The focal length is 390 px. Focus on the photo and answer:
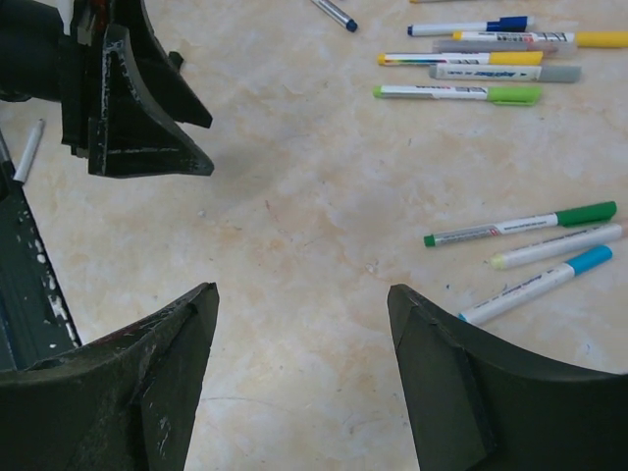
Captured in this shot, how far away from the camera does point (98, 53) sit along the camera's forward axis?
0.218 m

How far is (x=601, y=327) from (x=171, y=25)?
525mm

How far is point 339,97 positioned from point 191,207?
0.180 m

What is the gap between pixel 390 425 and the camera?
0.287 meters

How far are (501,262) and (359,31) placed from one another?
266mm

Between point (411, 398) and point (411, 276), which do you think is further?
point (411, 276)

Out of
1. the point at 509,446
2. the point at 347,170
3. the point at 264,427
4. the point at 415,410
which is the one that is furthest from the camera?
the point at 347,170

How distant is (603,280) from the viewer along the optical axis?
0.282m

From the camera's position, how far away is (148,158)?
273mm

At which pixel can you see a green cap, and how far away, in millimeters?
[584, 212], 288 millimeters

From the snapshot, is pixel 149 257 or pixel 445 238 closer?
pixel 445 238

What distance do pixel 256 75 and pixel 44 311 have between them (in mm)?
324

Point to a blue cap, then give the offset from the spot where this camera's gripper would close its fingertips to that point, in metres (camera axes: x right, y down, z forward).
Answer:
[589,259], offset (0.205, -0.005, 0.129)

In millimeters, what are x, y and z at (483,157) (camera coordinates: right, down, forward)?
(144, -69, 326)

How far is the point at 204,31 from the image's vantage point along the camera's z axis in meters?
0.438

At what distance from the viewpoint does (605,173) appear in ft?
0.988

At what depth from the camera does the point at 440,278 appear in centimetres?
30.8

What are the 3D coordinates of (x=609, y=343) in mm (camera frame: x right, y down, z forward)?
(210, 75, 270)

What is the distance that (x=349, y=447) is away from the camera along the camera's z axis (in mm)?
289
